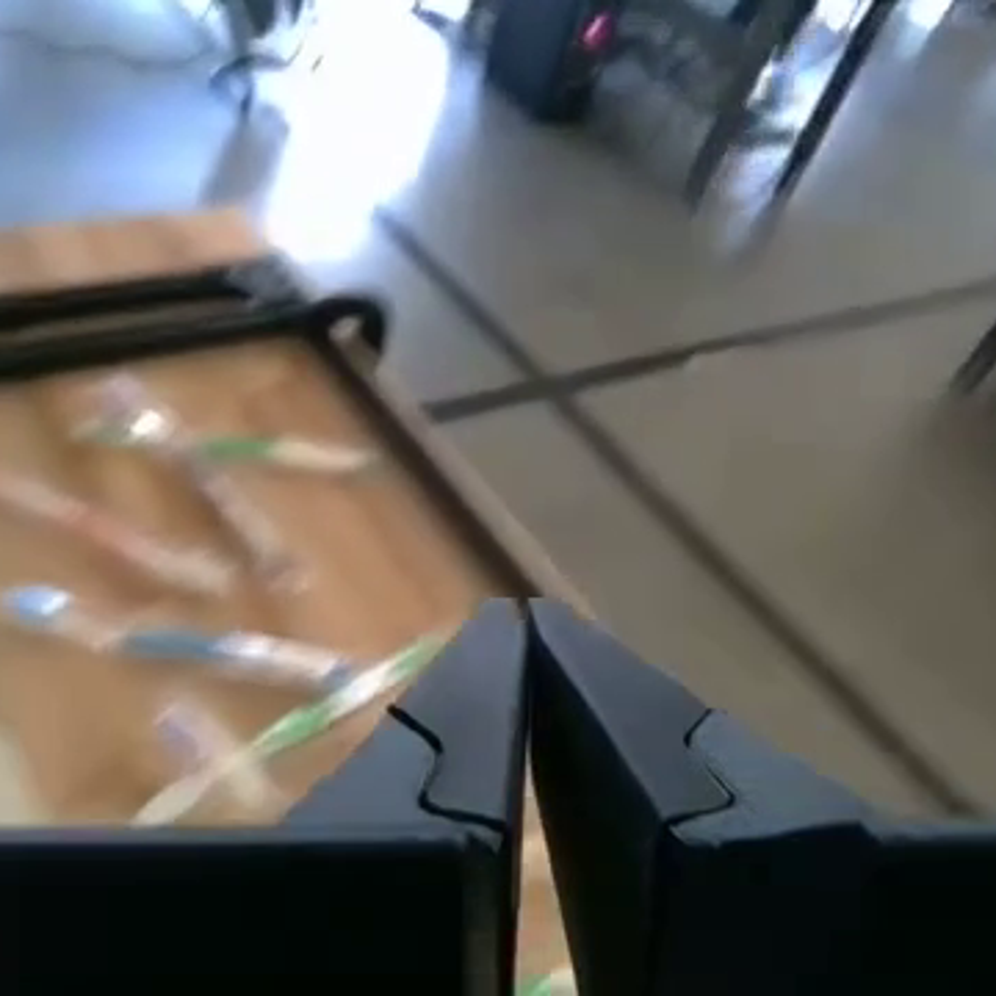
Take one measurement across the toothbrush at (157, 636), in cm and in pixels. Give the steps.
True size ≈ 18.4 cm
Edge pixels: (0, 602), (348, 679)
Size in pixels = √((348 − 0)² + (679 − 602)²) = 356 px
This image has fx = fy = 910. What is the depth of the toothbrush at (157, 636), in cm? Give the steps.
Distance = focal length × true size / size in pixels = 910 × 18.4 / 356 = 47.0 cm
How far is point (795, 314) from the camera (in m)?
2.869
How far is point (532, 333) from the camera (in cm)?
242.3
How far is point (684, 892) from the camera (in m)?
0.060
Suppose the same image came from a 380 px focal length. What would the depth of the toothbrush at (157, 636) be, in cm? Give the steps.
Distance = focal length × true size / size in pixels = 380 × 18.4 / 356 = 19.6 cm
